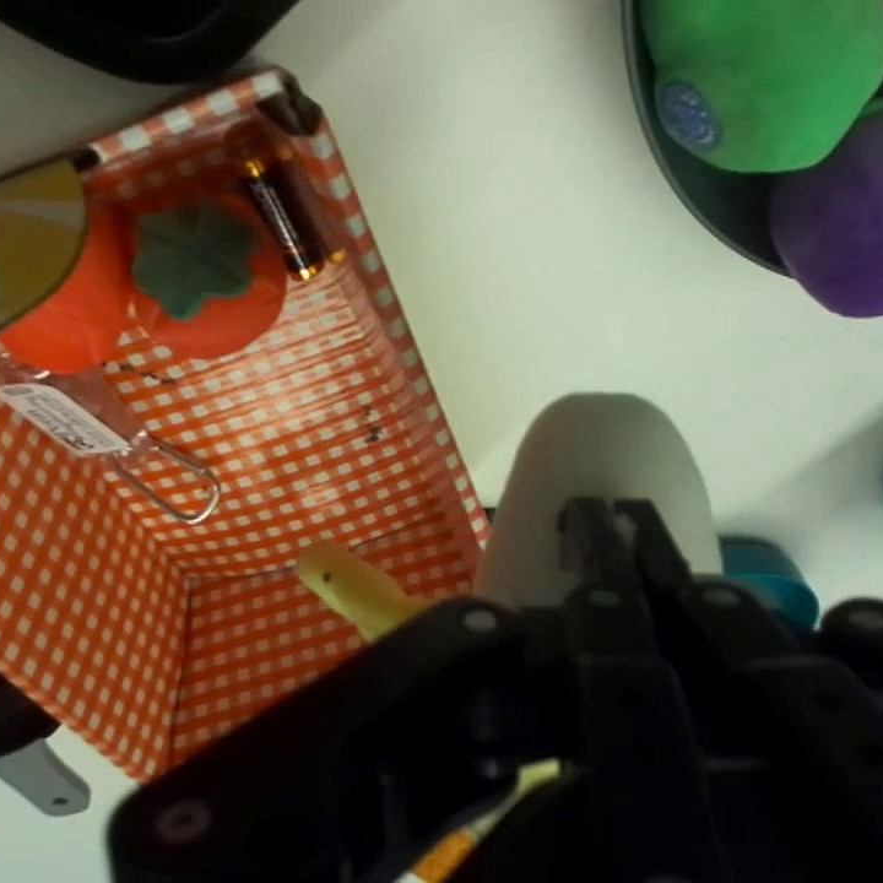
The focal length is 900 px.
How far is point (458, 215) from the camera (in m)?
0.33
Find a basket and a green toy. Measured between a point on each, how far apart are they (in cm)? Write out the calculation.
Basket: at (150, 621), depth ≈ 38.1 cm
Green toy: at (772, 65), depth ≈ 24.7 cm
Offset across the image ≈ 27.9 cm
Depth offset = 38.1 - 24.7 = 13.4 cm
Distance = √(offset across the image² + depth offset²) = √(27.9² + 13.4²) = 31.0 cm
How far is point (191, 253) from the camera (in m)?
0.27
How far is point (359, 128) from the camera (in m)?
0.30
